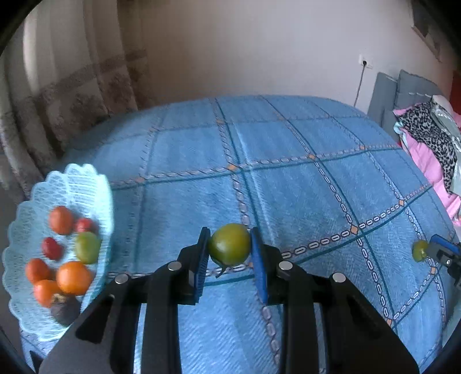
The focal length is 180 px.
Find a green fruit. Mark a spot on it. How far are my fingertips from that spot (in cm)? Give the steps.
Where the fingertips would meet: at (229, 235), depth ≈ 13.1 cm
Green fruit: at (230, 244), depth ≈ 10.8 cm
Forward = object depth - fingertip depth = 10.8 - 13.1 = -2.3 cm
Right of the fingertips ≈ 0.1 cm
Down from the fingertips ≈ 0.0 cm
Distance = √(forward² + right² + down²) = √((-2.3)² + 0.1² + 0.0²) = 2.3 cm
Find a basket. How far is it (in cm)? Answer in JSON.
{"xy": [86, 178], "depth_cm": 16.7}
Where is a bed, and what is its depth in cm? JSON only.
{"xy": [288, 178], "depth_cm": 22.4}
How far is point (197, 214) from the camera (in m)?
0.189
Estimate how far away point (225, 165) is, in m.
0.239
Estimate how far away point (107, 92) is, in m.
0.464
